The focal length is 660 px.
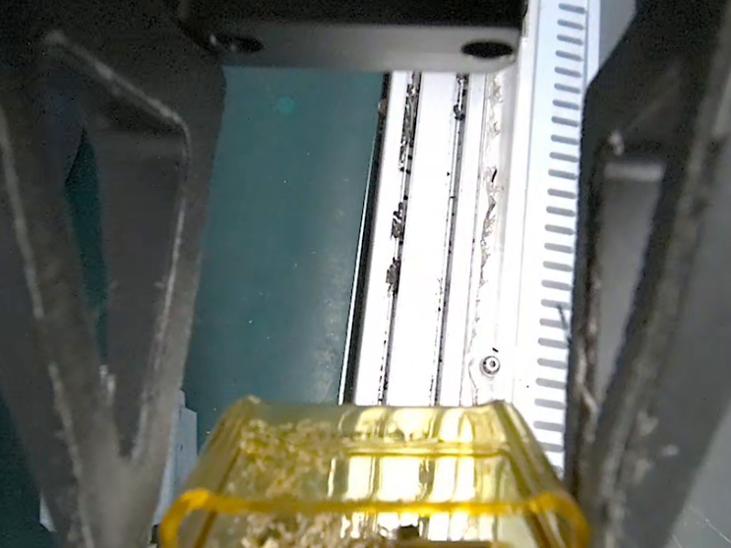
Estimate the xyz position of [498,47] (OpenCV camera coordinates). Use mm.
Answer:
(20, -31, 104)

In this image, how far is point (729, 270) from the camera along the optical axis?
6.3cm

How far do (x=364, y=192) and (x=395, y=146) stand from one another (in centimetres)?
3.4

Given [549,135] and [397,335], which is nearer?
[397,335]

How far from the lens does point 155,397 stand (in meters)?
0.10

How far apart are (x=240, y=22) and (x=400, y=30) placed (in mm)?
23

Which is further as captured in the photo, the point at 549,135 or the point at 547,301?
the point at 549,135

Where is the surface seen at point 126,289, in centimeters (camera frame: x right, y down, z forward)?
(-3.7, 0.3, 10.4)

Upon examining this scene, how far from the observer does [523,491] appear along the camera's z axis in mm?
82

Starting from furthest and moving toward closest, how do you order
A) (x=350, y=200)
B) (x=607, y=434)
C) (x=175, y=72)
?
(x=350, y=200) > (x=175, y=72) > (x=607, y=434)

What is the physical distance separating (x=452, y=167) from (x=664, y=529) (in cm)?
34.1

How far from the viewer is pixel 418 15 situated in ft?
0.32

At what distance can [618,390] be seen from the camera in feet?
0.25

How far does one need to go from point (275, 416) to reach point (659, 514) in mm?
54

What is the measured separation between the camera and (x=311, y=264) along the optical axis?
38.2cm

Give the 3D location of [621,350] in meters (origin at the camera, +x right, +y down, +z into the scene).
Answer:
(0.029, 0.008, 0.074)

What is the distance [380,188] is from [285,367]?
0.11 metres

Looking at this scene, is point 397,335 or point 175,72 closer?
point 175,72

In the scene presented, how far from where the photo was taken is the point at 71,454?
0.267 ft

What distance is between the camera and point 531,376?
36.8 centimetres

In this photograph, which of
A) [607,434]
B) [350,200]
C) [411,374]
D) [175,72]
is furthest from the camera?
[350,200]

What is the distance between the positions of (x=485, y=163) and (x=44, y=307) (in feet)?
1.17

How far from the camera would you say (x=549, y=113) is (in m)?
0.42
